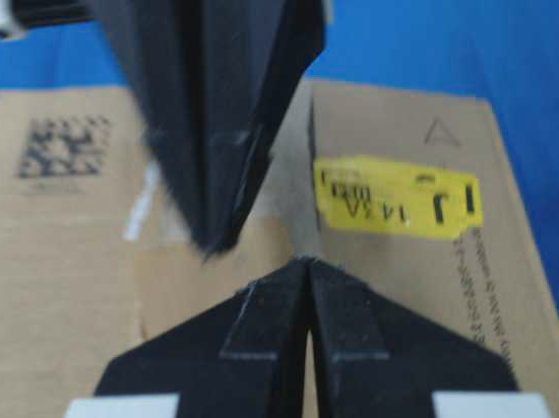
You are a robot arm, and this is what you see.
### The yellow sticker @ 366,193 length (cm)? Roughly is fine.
Estimated 6 cm.

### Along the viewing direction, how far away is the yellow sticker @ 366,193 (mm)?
Roughly 234 mm from the viewpoint.

